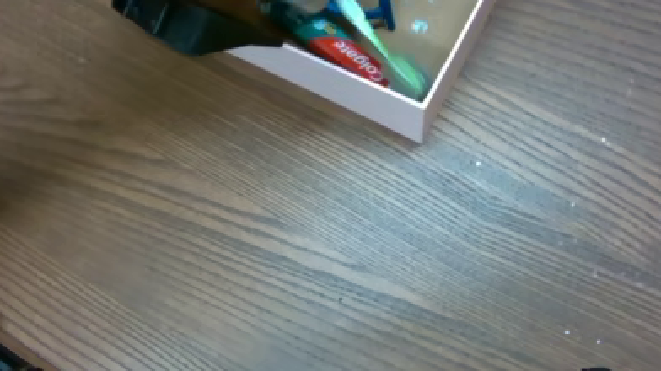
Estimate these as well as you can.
From the lens, pixel (472, 181) is about 40.8 centimeters away.
Pixel (85, 349) is at a depth of 43.2 centimeters.
Looking through the camera, pixel (300, 86) is about 43.6 centimeters away.
Pixel (19, 226) lies at roughly 45.5 centimeters from the camera.
